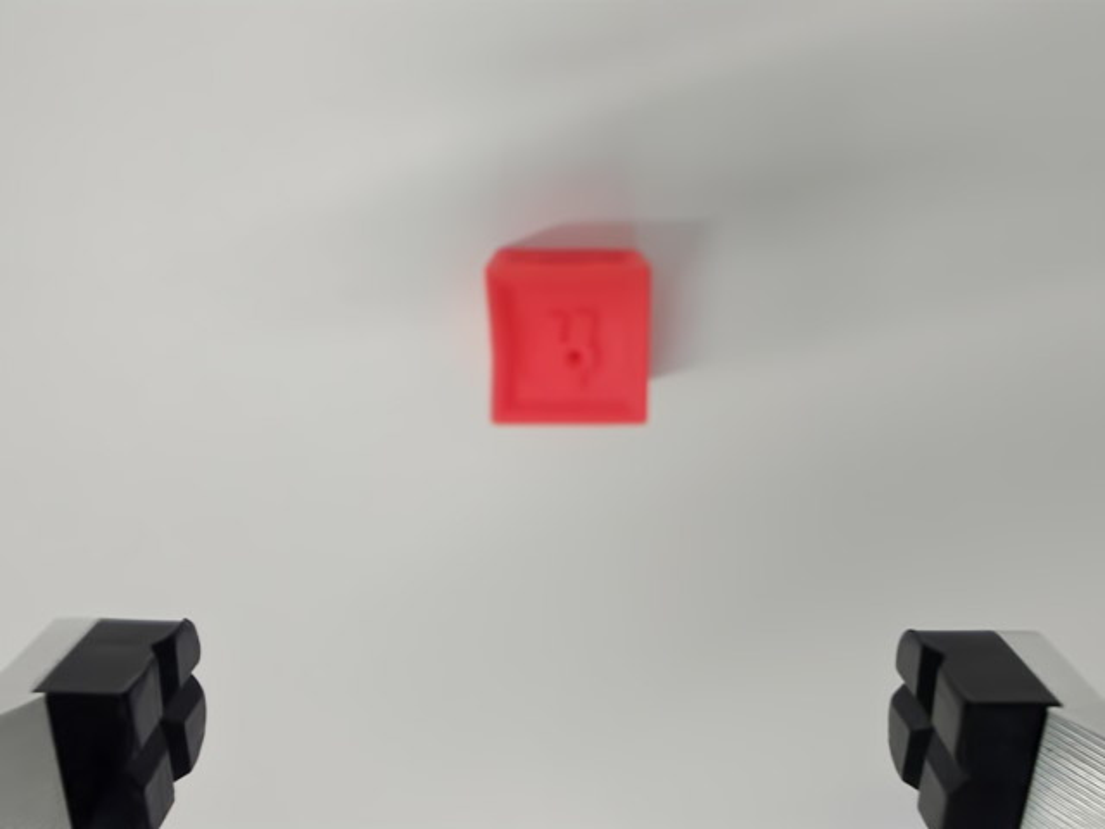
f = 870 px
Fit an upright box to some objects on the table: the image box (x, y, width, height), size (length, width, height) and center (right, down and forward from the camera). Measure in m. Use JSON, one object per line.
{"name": "red plastic cube", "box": [487, 249, 164, 174], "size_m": [0.055, 0.052, 0.052], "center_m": [0.006, -0.032, 0.315]}

